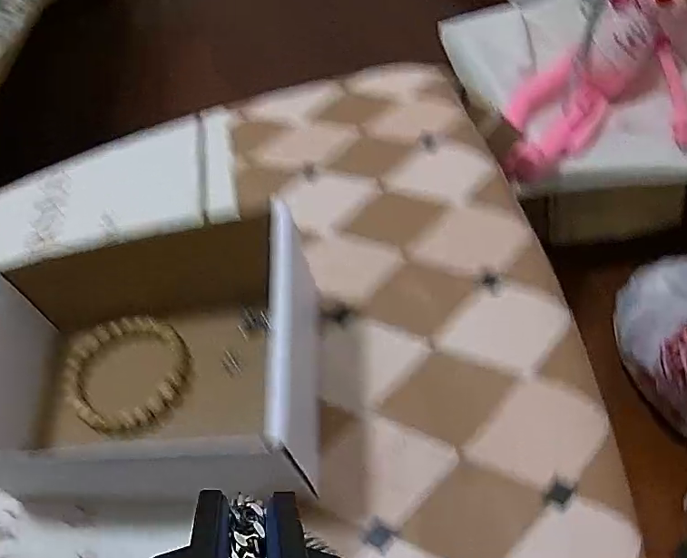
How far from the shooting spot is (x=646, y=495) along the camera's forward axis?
0.610 m

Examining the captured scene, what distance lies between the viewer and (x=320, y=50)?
1.352 m

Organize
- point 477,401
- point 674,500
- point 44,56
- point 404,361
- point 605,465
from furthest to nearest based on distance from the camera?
point 44,56 > point 674,500 > point 404,361 > point 477,401 > point 605,465

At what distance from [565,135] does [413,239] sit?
19.31 inches

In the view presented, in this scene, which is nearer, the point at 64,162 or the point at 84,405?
the point at 84,405

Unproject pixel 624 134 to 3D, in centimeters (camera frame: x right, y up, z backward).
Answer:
(40.9, 21.7, -71.8)

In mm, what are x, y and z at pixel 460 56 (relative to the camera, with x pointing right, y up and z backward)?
(208, 380, -890)

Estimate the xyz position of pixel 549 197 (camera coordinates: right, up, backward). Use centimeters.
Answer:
(27.8, 11.5, -71.3)

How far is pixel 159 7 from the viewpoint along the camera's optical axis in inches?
70.60

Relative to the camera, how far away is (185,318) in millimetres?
320

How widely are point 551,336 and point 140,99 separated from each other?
138.0 cm

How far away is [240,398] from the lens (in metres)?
0.282

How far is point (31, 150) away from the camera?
1.368 m

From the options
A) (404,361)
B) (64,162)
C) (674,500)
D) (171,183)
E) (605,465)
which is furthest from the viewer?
(64,162)

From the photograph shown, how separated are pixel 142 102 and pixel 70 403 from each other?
4.146 feet

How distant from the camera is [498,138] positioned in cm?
53.2

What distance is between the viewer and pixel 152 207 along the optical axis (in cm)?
39.1

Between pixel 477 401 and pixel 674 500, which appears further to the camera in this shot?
pixel 674 500

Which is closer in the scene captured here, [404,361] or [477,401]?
[477,401]

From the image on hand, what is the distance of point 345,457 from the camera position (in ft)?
0.839

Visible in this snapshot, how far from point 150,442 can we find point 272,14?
1541mm

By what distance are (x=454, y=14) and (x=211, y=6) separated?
0.812m

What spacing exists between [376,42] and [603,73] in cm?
73.6
